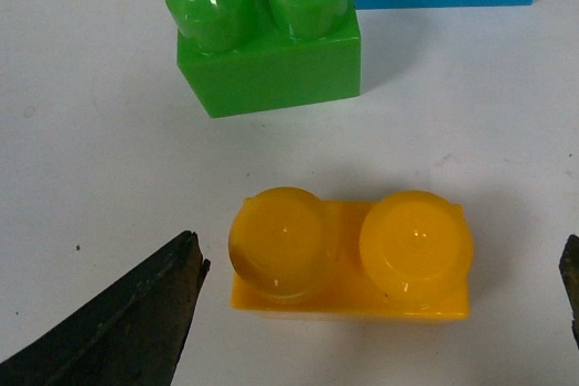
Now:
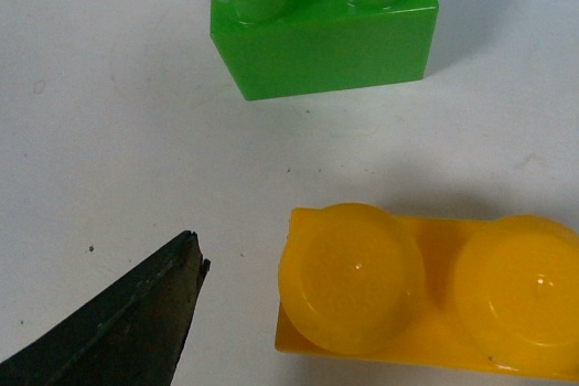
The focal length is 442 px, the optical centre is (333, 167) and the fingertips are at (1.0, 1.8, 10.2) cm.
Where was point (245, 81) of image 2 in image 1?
[209, 101]
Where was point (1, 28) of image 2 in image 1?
out of view
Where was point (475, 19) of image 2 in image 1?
[404, 45]
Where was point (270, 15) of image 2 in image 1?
[227, 47]
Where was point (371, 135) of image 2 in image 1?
[316, 143]
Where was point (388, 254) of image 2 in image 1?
[307, 220]
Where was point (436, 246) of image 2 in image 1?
[353, 222]
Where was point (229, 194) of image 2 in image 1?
[198, 197]
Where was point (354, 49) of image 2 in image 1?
[298, 72]
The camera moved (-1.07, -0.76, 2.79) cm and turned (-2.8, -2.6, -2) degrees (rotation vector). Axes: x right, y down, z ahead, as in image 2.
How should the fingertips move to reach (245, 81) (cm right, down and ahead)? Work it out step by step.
In image 1: (209, 101)
Lens distortion: small
Corrected for the turn = (209, 101) rotated by (2.8, 2.6, 2) degrees = (232, 76)
Parallax in x = 232 - 245 = -13 px
Pixels from centre = 232 - 333 = -101 px
Depth = (focal length · move right - pixels from centre · move ahead) / parallax = (442 · (-1.07) - (-101) · 2.79) / (-13) = (-472.94 - (-281.79)) / (-13) = -191.15 / (-13) = 14.7 cm
Right of the camera = (x - centre x) · depth / focal length = (245 - 333) · 14.7 / 442 = -2.9 cm
Down from the camera = (y - centre y) · depth / focal length = (81 - 167) · 14.7 / 442 = -2.9 cm
From the fingertips = (right, down, depth) - fingertips = (-2.9, -2.9, 14.7) - (1.0, 1.8, 10.2) = (-3.9, -4.7, 4.5) cm
If I closed now, would that point be between the fingertips? no
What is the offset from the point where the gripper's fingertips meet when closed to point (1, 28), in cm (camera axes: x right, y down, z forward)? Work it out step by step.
In image 1: out of view, so can't triangulate
Depth ≈ 17.6 cm
Right of the camera ≈ -13.4 cm
Down from the camera ≈ -5.6 cm
From the fingertips = (right, down, depth) - fingertips = (-13.4, -5.6, 17.6) - (1.0, 1.8, 10.2) = (-14.4, -7.4, 7.4) cm
If I closed now, would that point be between the fingertips? no
